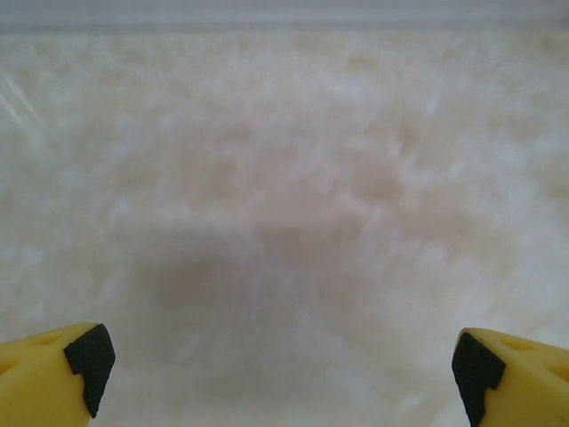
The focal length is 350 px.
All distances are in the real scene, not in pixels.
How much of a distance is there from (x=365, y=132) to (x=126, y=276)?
0.201 m

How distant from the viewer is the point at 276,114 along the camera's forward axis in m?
0.287

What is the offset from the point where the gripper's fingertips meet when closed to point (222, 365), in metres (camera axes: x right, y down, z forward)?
(-0.030, 0.044, 0.089)

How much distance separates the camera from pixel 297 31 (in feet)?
1.160

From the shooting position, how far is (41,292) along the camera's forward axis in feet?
0.670

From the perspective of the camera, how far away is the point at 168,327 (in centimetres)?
19.4

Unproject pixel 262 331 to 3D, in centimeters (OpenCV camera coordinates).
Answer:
(-0.9, 6.3, 19.3)

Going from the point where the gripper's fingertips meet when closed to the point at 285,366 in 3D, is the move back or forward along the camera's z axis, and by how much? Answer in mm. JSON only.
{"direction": "forward", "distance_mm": 89}

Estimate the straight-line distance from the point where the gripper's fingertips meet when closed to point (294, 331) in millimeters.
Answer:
104

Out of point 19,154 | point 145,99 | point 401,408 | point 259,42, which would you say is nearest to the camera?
point 401,408

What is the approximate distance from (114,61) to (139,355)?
27.2 cm

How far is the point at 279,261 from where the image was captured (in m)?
0.215

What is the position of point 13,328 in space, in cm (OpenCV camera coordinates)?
(-14.8, 6.3, 19.3)

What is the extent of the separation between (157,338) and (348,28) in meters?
0.339

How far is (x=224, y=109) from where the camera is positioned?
29.0 cm

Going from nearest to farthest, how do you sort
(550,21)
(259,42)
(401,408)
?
(401,408) < (259,42) < (550,21)

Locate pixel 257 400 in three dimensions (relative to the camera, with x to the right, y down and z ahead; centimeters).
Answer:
(-1.1, 9.2, 17.4)

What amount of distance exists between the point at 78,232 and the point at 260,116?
15.8 cm

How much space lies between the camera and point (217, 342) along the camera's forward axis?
0.622 ft

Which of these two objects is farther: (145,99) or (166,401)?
(145,99)

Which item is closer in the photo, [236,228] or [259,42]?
[236,228]

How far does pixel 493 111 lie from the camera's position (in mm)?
290

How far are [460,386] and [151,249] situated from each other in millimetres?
183

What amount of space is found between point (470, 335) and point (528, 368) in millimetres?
18

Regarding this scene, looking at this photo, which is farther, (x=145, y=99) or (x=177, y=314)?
(x=145, y=99)

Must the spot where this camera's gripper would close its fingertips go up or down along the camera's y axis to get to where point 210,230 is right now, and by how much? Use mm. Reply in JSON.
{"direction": "up", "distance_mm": 25}

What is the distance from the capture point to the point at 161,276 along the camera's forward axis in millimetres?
210
